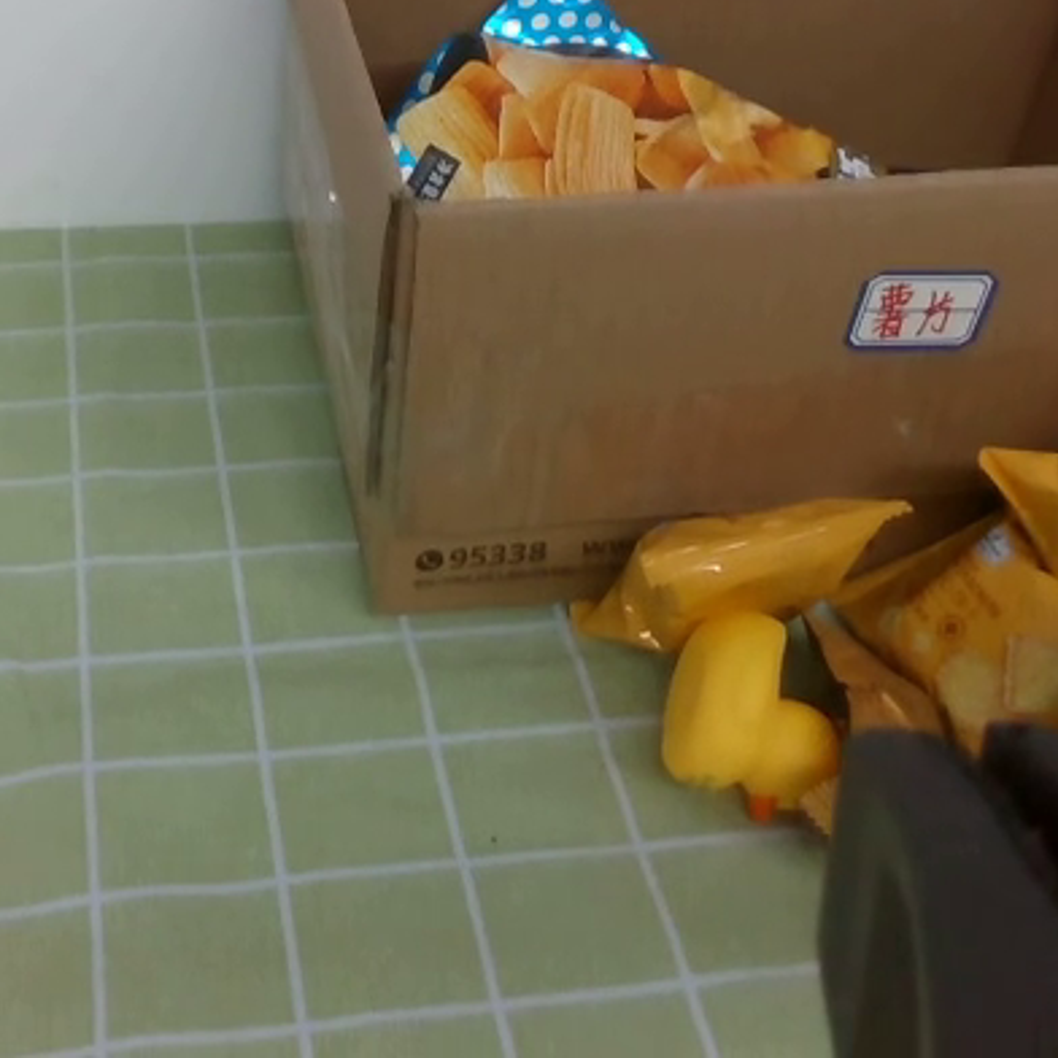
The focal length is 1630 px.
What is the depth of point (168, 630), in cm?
49.3
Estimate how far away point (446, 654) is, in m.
0.491
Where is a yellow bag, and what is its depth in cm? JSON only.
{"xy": [775, 560], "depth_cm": 44.2}
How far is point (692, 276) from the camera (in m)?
0.416
